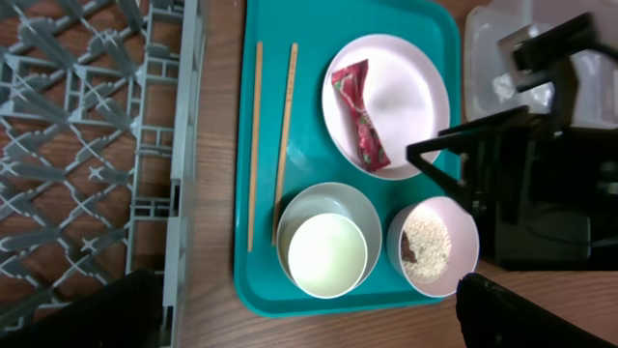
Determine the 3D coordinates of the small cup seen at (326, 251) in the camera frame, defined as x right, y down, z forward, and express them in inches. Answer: [0.6, 2.8, 11.6]
